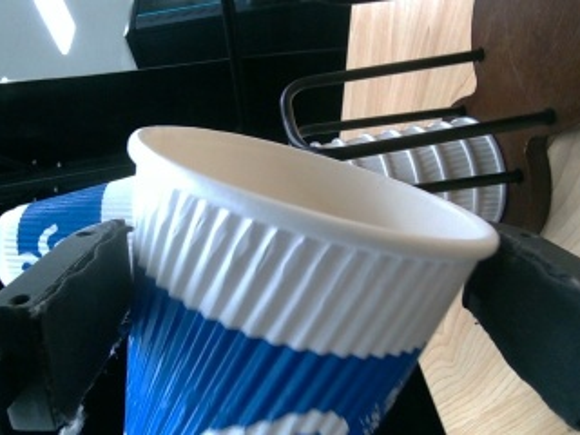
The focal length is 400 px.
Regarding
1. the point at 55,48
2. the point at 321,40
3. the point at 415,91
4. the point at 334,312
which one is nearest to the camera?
the point at 334,312

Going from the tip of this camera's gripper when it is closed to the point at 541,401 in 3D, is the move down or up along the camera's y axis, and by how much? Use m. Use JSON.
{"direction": "down", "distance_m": 0.108}

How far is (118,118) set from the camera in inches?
51.21

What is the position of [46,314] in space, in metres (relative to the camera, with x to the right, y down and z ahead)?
(-0.037, 0.015, 0.057)

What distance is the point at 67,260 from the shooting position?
69 mm

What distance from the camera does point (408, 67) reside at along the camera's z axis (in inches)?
9.00

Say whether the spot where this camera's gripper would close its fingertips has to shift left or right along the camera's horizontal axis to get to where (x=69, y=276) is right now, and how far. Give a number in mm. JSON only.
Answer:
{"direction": "left", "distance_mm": 39}

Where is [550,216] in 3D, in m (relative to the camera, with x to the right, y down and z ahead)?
(0.139, 0.000, 0.219)

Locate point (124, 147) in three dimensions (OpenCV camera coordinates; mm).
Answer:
(-591, -248, 1364)

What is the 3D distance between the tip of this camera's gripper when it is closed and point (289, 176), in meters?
0.028

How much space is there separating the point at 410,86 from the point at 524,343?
32.6cm

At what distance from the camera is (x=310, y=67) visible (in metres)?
1.380

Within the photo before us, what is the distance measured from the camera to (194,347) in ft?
0.232

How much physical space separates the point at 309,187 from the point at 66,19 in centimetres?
255.6

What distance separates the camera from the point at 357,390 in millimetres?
74

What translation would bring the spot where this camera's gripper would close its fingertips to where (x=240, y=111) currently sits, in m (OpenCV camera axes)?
(-0.182, -0.387, 1.293)

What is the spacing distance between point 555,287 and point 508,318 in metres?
0.012

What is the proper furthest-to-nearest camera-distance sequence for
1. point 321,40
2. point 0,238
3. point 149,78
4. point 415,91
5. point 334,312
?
1. point 321,40
2. point 149,78
3. point 415,91
4. point 0,238
5. point 334,312

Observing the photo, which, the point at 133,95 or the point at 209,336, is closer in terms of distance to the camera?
the point at 209,336

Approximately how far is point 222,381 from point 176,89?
1372mm

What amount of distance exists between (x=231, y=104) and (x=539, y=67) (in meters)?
1.286

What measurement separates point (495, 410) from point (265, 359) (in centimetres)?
31.7

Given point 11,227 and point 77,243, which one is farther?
point 11,227

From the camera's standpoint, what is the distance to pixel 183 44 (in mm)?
1333

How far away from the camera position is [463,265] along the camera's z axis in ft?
0.209

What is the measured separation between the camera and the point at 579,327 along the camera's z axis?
0.210 feet

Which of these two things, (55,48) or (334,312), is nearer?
(334,312)
